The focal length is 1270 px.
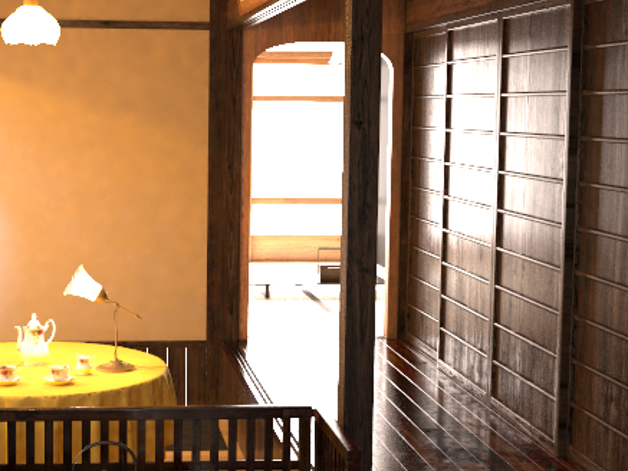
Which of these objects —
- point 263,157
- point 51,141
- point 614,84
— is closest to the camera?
point 614,84

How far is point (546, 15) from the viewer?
19.2ft

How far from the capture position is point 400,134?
8354 millimetres

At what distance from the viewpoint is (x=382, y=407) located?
654cm

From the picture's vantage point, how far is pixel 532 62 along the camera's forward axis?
604 centimetres

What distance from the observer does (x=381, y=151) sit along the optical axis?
12.4 meters

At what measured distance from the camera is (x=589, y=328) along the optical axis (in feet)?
18.0

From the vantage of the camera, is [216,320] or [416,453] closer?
[416,453]

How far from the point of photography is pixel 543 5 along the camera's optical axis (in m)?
5.84

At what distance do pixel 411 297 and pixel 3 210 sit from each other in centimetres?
269

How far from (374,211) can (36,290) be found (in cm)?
418

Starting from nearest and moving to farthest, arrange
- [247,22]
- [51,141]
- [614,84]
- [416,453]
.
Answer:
[614,84]
[416,453]
[247,22]
[51,141]

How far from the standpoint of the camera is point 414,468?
544cm

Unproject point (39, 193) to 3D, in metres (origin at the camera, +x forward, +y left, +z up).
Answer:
(7.98, 1.74, 0.27)

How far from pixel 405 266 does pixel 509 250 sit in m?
2.14

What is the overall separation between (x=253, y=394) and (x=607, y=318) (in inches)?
84.3

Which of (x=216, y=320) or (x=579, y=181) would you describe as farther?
(x=216, y=320)

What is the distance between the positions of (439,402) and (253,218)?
33.4ft

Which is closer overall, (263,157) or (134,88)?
(134,88)

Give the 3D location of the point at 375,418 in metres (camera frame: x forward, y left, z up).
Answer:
(6.30, -0.30, -0.90)

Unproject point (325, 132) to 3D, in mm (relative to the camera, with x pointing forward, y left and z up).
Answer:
(16883, -144, 1357)

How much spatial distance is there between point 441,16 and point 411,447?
277 centimetres

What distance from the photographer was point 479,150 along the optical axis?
22.4ft
